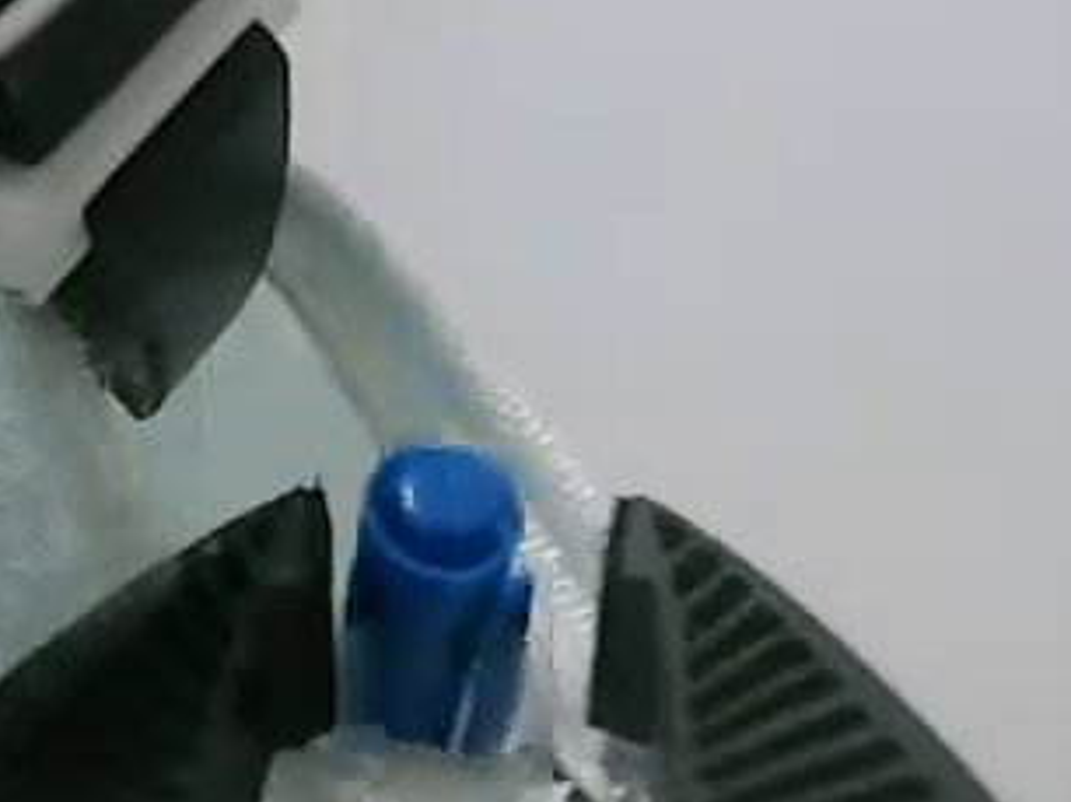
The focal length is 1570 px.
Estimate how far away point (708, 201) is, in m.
0.57
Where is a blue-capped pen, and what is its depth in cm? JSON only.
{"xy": [446, 590], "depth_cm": 12.3}
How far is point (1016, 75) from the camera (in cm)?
49.6
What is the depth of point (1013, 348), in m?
0.50
